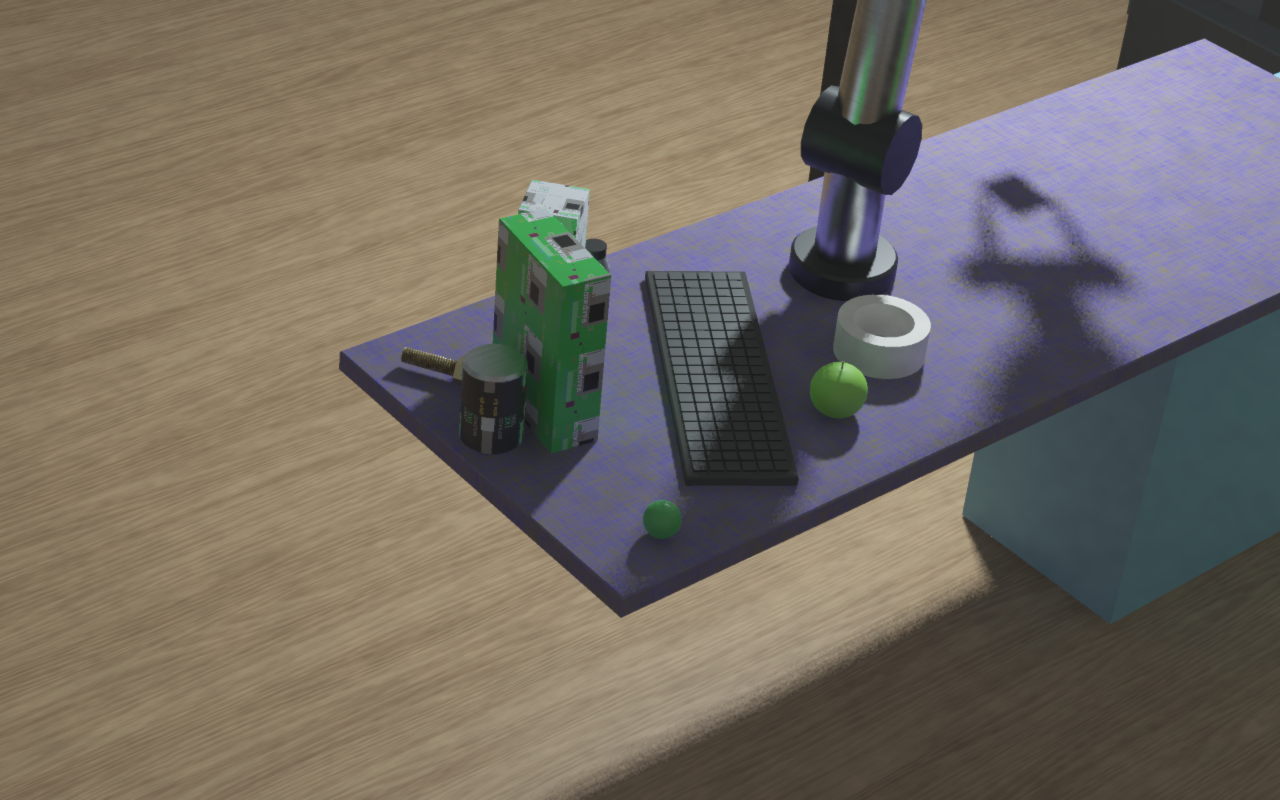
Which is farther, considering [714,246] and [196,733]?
[196,733]

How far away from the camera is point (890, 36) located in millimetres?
2900

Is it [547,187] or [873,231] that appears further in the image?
[873,231]

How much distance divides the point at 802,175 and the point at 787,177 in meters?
0.033

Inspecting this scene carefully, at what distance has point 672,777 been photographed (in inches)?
133.05

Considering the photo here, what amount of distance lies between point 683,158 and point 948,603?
139.1 cm

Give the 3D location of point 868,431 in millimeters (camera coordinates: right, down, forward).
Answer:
(271, 37, 2843)

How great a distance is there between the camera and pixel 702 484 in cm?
272.8

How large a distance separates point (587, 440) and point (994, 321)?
60.5 cm

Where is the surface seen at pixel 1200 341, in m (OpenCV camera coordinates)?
(0.724, -0.076, 3.094)

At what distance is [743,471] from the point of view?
2.736m

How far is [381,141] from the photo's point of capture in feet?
15.636

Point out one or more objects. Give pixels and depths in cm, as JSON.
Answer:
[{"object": "ball", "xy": [662, 519], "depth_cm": 262.0}]

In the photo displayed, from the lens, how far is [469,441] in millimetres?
2742

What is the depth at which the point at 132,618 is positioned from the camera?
11.688 feet

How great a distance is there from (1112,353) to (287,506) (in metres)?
1.416

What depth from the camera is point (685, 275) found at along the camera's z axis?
3059 mm

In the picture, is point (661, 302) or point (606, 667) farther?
point (606, 667)
